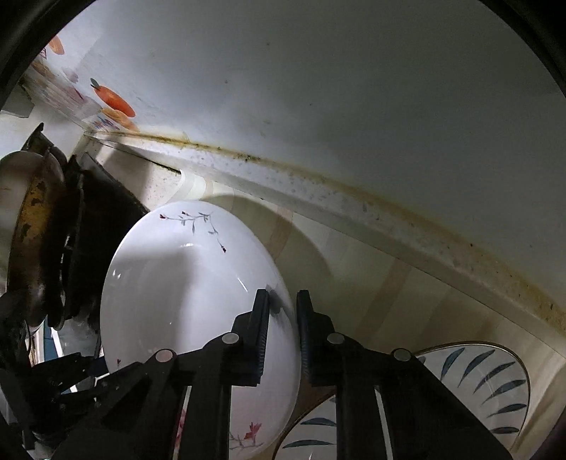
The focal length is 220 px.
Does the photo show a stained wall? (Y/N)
Y
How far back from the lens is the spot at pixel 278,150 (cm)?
~9.7 cm
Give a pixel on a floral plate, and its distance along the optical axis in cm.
198,308, 14.8 cm
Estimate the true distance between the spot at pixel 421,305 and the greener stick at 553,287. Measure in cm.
not visible
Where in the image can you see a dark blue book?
no dark blue book visible
